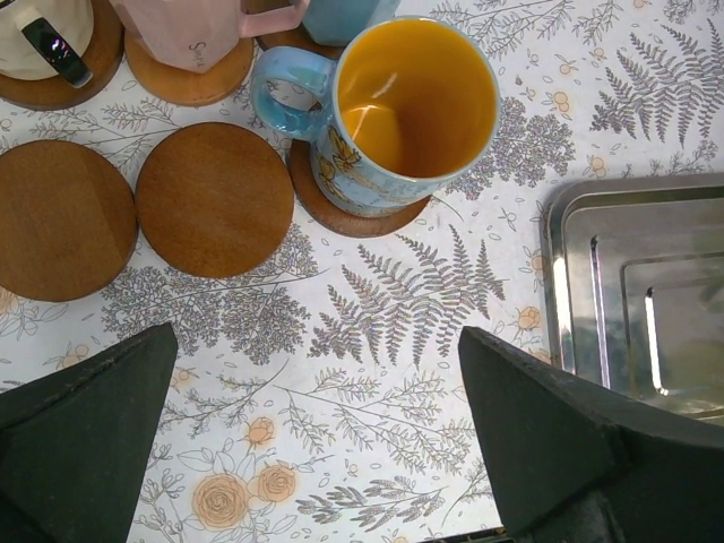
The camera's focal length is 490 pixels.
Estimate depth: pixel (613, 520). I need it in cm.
Looks like 7.5 centimetres.
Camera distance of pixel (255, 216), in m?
0.336 metres or so.
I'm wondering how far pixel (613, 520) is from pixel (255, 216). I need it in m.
They're about 0.295 metres apart.
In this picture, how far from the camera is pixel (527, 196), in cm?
It's roughly 39.0 centimetres from the lens.
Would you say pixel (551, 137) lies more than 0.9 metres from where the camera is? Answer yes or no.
No.
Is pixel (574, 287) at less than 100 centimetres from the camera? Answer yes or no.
Yes.
